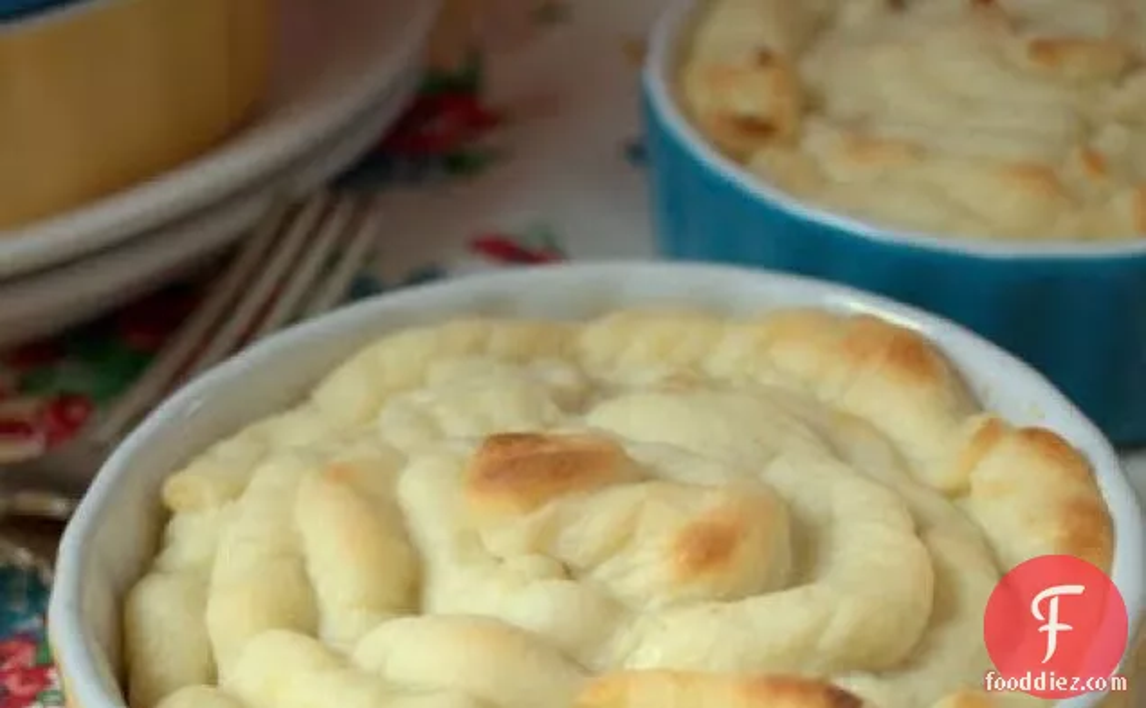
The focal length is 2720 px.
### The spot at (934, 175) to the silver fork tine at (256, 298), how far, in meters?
0.086 meters

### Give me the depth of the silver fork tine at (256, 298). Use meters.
0.341 meters

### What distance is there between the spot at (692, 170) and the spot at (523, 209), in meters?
0.053 meters

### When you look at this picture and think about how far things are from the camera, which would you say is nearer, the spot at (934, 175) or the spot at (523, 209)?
The spot at (934, 175)

